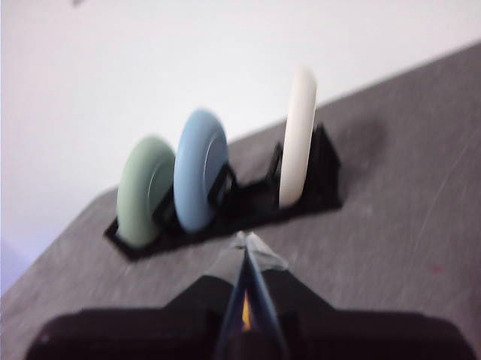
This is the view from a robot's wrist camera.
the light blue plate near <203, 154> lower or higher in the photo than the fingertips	higher
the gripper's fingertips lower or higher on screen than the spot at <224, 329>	higher
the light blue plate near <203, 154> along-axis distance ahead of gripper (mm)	333
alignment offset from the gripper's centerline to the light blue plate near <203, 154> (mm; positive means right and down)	(-59, 65)
